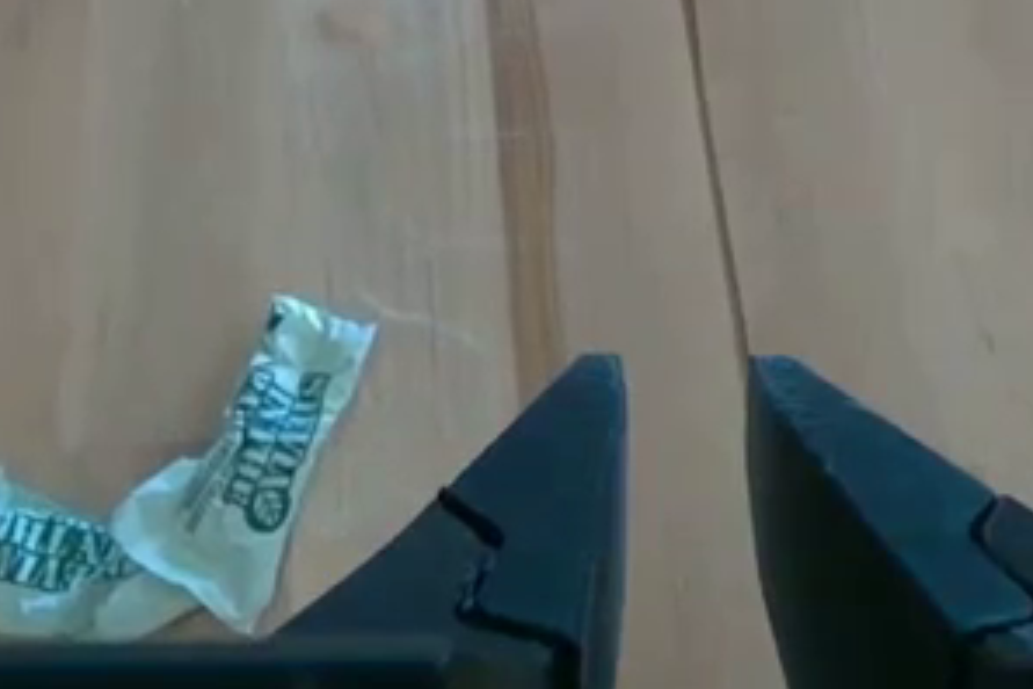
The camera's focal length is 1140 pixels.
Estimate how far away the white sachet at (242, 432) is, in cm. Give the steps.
Actual size ≈ 5.5 cm
Endpoints: (180, 587), (296, 300)
Size in pixels = √((296 − 180)² + (587 − 300)²) = 310 px
Distance from the camera = focal length × actual size / size in pixels = 1140 × 5.5 / 310 = 20.2 cm
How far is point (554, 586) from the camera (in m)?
0.06
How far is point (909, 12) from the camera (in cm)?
25.4
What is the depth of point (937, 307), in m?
0.23
